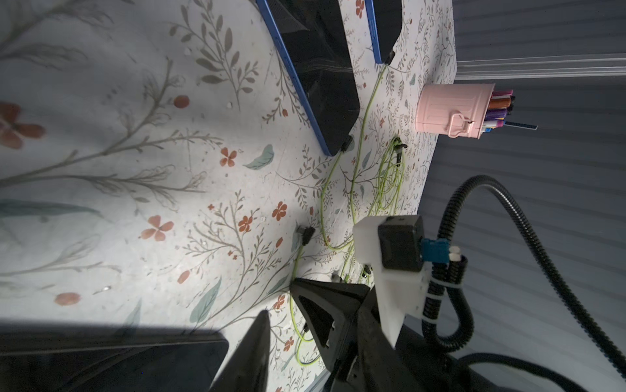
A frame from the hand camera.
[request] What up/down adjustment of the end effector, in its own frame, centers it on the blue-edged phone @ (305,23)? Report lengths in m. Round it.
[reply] 0.12 metres up
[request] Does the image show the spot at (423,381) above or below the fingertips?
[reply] below
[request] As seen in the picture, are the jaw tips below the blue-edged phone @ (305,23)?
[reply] yes
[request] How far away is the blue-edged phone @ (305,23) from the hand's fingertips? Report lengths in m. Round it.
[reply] 0.18 metres
